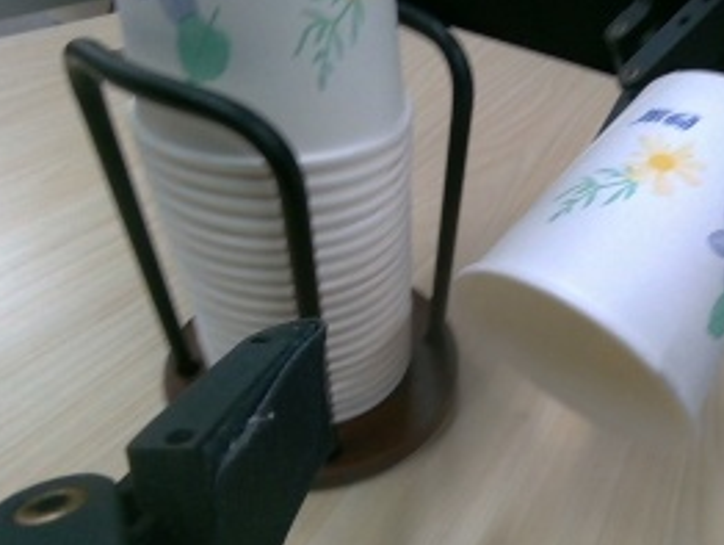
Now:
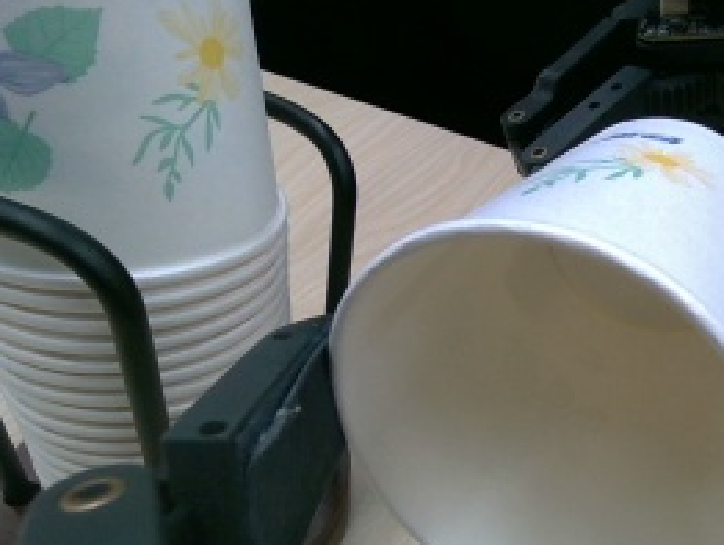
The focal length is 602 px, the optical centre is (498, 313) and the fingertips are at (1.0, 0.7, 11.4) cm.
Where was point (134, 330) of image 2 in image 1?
[296, 211]
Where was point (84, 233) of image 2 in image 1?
[260, 117]
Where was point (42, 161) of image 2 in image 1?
[223, 54]
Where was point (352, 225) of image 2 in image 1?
[467, 132]
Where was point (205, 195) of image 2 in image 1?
[349, 87]
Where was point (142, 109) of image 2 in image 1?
[303, 3]
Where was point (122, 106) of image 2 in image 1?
[288, 0]
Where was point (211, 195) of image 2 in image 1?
[354, 87]
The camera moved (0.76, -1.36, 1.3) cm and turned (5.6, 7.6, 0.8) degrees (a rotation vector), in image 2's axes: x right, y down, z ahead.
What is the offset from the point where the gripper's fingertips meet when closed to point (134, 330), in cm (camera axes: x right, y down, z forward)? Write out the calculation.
In image 1: (296, 211)
Lens distortion: small
Without the rotation = (296, 211) rotated by (-5.6, -7.6, -0.8) degrees = (204, 270)
Parallax in x = 204 − 134 = 70 px
Pixels from centre = 204 − 498 = -294 px
Depth = (focal length × move right − pixels from centre × move ahead) / parallax = (602 × 0.76 − (-294) × 1.3) / 70 = (457.52 − (-382.2)) / 70 = 839.72 / 70 = 12.0 cm
Right of the camera = (x − centre x) × depth / focal length = (134 − 498) × 12.0 / 602 = -7.3 cm
Down from the camera = (y − centre y) × depth / focal length = (330 − 313) × 12.0 / 602 = 0.3 cm
From the fingertips = (right, down, depth) − fingertips = (-7.3, 0.3, 12.0) − (1.0, 0.7, 11.4) = (-8.3, -0.4, 0.6) cm
Is that point where the fingertips would close? no
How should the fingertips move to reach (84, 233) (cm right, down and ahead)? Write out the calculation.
In image 1: (260, 117)
Lens distortion: small
Without the rotation = (260, 117) rotated by (-5.6, -7.6, -0.8) degrees = (168, 174)
Parallax in x = 168 − 84 = 84 px
Pixels from centre = 168 − 498 = -330 px
Depth = (focal length × move right − pixels from centre × move ahead) / parallax = (602 × 0.76 − (-330) × 1.3) / 84 = (457.52 − (-429)) / 84 = 886.52 / 84 = 10.6 cm
Right of the camera = (x − centre x) × depth / focal length = (84 − 498) × 10.6 / 602 = -7.3 cm
Down from the camera = (y − centre y) × depth / focal length = (233 − 313) × 10.6 / 602 = -1.4 cm
From the fingertips = (right, down, depth) − fingertips = (-7.3, -1.4, 10.6) − (1.0, 0.7, 11.4) = (-8.3, -2.1, -0.8) cm
Is that point where the fingertips would close? no
